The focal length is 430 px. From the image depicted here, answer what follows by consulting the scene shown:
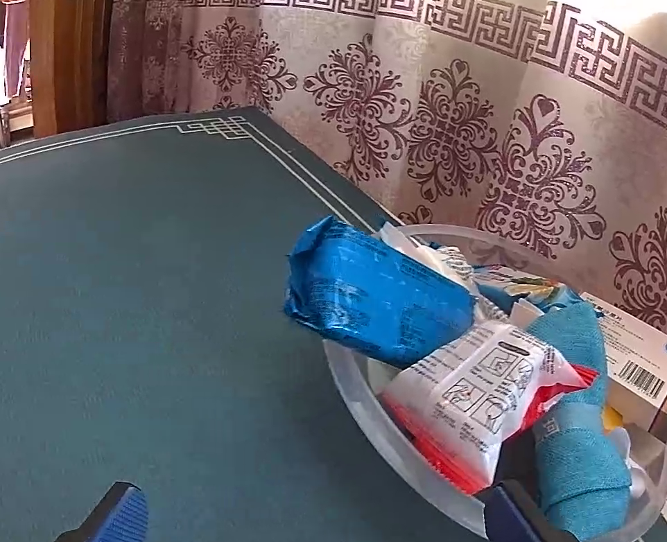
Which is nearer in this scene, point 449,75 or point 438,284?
point 438,284

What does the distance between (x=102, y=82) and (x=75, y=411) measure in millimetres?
851

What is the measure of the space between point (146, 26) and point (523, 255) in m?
0.824

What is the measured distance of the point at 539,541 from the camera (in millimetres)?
71

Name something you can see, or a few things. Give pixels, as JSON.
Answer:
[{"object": "clear bowl", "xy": [385, 431]}]

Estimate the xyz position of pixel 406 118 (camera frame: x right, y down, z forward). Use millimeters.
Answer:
(61, -131, 343)

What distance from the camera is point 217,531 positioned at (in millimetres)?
135

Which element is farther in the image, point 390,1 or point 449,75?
point 449,75

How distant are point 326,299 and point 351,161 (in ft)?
0.898

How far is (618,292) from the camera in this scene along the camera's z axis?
0.265 m

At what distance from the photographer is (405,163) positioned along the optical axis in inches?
14.42

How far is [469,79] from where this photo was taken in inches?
13.92

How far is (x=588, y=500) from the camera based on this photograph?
0.402 feet

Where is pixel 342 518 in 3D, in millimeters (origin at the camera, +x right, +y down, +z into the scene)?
(4, 99, 150)

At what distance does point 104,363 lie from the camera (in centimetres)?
18.6

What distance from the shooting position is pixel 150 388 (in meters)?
0.181

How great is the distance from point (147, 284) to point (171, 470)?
0.122m

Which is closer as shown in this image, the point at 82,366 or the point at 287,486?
the point at 287,486
